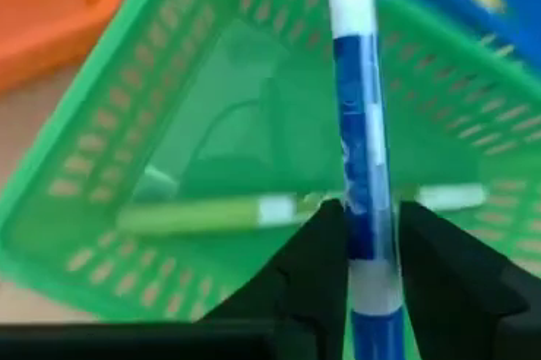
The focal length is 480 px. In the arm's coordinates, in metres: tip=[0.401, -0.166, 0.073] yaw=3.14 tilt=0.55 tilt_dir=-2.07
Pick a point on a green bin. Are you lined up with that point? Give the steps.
Green bin: at (88, 166)
Spot straight below the gripper: (367, 218)
Gap right in the image ≈ -0.067 m
Gap up in the image ≈ 0.014 m
Image right, in the arm's axes = (cos(yaw), sin(yaw)) = (cos(3.14), sin(3.14)) = (-1.000, 0.002)
Image up, in the arm's axes = (-sin(yaw), cos(yaw)) = (-0.002, -1.000)
Move = gap right × image right + gap up × image up = -0.067 × (-1.000, 0.002) + 0.014 × (-0.002, -1.000) = (0.067, -0.014) m
Target = tip + move = (0.401, -0.166) + (0.067, -0.014) = (0.468, -0.180) m
Distance to move = √(0.067² + (-0.014)²) = 0.068 m
Lined up (within 0.02 m)? 0.068 ≥ 0.02, so no
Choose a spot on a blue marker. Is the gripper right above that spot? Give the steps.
Blue marker: at (357, 130)
Spot straight below the gripper: (367, 218)
Gap right in the image ≈ -0.006 m
Gap up in the image ≈ 0.018 m
Image right, in the arm's axes = (cos(yaw), sin(yaw)) = (cos(3.14), sin(3.14)) = (-1.000, 0.002)
Image up, in the arm's axes = (-sin(yaw), cos(yaw)) = (-0.002, -1.000)
Move = gap right × image right + gap up × image up = -0.006 × (-1.000, 0.002) + 0.018 × (-0.002, -1.000) = (0.006, -0.018) m
Target = tip + move = (0.401, -0.166) + (0.006, -0.018) = (0.407, -0.184) m
Distance to move = √(0.006² + (-0.018)²) = 0.019 m
Lined up (within 0.02 m)? 0.019 < 0.02, so yes
